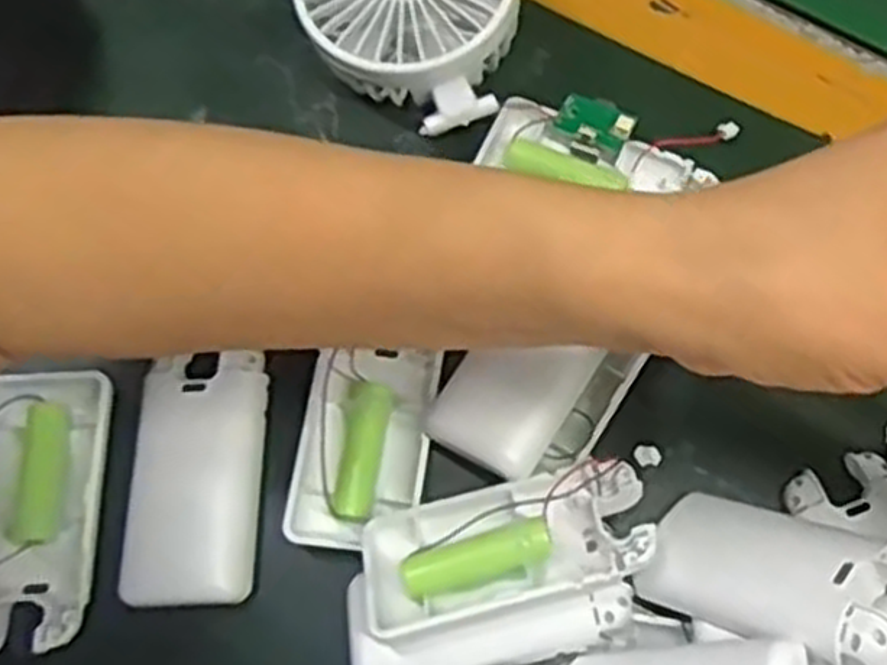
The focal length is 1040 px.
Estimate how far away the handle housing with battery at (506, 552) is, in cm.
35.0
